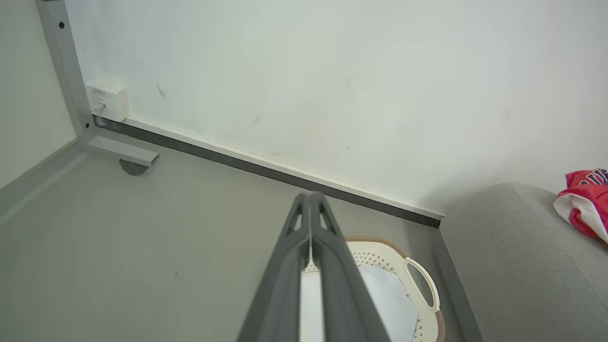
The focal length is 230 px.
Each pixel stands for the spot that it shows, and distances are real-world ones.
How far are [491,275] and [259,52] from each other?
29.32 inches

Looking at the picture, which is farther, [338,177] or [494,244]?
[338,177]

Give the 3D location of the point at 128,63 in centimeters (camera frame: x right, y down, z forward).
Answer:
(-46.3, -31.0, 59.2)

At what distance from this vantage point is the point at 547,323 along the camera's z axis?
0.380 meters

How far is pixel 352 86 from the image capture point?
1.933 ft

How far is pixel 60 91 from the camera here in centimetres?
47.2

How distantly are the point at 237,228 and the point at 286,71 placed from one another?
1.391 ft

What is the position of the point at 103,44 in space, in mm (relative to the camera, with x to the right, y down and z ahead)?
(-512, -348, 564)

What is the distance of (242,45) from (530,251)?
0.772 m

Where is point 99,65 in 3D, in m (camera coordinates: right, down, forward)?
(-0.553, -0.311, 0.600)

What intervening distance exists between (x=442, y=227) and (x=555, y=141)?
0.397m

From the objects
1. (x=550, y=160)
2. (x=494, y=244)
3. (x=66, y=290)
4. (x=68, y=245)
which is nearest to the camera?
(x=66, y=290)

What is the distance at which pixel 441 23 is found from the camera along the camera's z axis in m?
0.489

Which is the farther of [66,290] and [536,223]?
[536,223]

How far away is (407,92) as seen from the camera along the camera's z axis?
1.933ft

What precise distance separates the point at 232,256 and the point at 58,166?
1.625 ft

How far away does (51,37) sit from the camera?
40.6cm

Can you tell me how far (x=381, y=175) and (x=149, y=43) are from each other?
74.3 centimetres

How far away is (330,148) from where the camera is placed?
2.335ft

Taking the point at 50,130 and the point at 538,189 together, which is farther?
the point at 538,189

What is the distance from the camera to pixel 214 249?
1.825 feet

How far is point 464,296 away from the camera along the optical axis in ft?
1.847

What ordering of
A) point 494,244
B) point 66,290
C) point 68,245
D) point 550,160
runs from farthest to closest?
1. point 550,160
2. point 494,244
3. point 68,245
4. point 66,290
